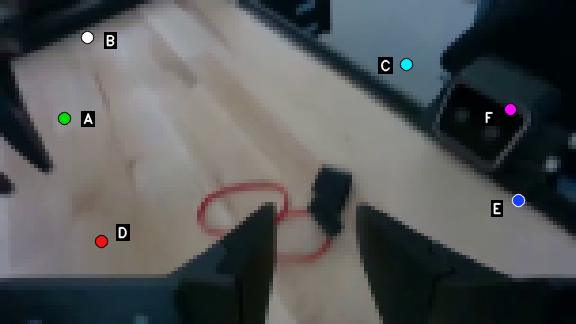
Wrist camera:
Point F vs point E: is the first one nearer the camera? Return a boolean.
true
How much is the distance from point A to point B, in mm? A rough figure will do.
147 mm
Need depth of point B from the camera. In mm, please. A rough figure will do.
356 mm
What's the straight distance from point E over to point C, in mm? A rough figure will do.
1175 mm
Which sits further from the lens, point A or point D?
point A
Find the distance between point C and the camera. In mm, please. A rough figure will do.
1199 mm
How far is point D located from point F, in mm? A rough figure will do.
250 mm
